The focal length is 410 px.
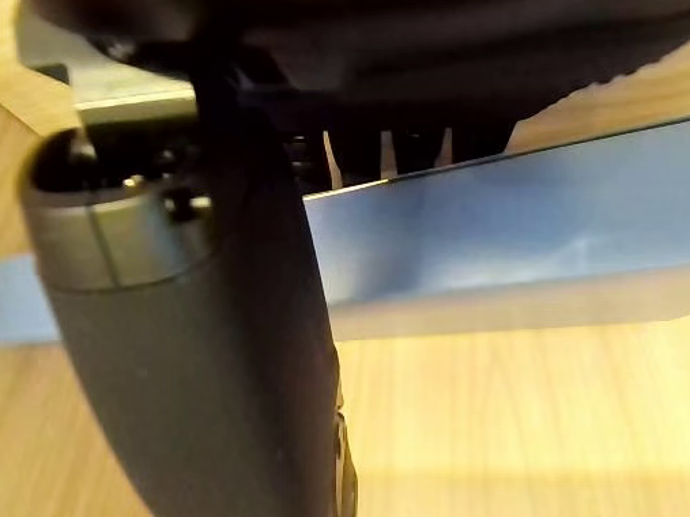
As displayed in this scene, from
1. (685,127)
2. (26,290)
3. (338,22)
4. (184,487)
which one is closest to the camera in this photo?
(338,22)

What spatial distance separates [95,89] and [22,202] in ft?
0.05

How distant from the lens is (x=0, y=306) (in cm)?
18.0

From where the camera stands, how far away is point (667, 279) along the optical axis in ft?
0.35

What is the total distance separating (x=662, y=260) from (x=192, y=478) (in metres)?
0.11

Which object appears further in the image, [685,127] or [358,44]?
[685,127]

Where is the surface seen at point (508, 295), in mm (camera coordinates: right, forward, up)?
(46, 112, -10)

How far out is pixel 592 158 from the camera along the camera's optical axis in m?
0.10

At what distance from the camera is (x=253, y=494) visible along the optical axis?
65 mm

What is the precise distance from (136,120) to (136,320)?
2.5cm

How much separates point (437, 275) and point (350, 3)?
8.1cm

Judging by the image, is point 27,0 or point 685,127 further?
point 685,127

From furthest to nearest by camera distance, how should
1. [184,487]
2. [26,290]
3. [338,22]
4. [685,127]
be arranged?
[26,290], [685,127], [184,487], [338,22]

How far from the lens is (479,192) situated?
0.11 meters

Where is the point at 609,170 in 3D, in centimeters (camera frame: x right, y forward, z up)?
(7.0, 10.2, 2.3)

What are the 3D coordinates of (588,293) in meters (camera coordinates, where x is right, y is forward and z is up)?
(0.066, 0.107, -0.009)

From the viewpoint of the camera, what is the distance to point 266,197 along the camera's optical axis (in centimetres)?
6.3

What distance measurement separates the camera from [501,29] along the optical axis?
4.7cm

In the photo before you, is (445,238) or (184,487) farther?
(445,238)

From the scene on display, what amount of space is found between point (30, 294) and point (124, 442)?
0.15m

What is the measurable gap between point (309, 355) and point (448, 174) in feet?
0.23

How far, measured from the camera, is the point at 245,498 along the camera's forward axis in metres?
0.07

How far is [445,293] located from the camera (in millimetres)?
113
